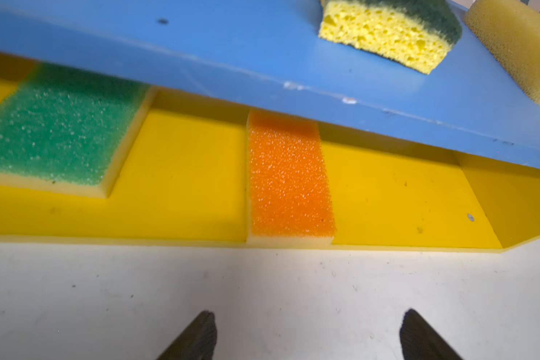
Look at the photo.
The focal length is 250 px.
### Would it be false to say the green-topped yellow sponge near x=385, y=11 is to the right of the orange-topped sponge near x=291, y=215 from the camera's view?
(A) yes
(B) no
(B) no

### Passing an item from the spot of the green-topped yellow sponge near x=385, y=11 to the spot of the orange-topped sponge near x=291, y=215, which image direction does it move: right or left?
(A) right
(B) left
(B) left

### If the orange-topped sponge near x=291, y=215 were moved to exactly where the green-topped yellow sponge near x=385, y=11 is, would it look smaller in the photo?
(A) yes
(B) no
(B) no

